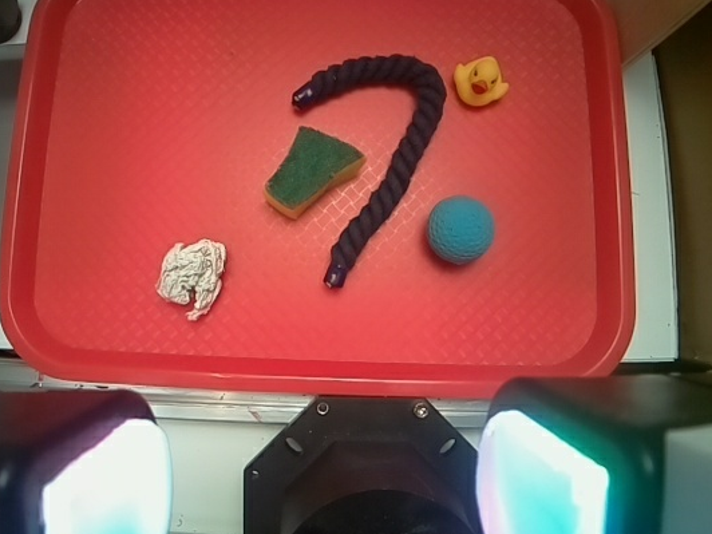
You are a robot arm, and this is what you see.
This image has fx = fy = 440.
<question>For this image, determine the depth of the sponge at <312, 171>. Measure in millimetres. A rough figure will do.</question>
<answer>258 millimeters</answer>
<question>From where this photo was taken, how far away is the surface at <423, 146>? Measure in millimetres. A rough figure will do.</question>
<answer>273 millimeters</answer>
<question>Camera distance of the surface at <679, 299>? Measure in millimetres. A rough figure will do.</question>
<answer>292 millimeters</answer>
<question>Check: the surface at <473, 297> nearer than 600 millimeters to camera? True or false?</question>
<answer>true</answer>
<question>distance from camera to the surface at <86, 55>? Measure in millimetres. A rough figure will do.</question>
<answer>263 millimeters</answer>
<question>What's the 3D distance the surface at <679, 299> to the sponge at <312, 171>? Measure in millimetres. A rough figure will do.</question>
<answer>250 millimeters</answer>
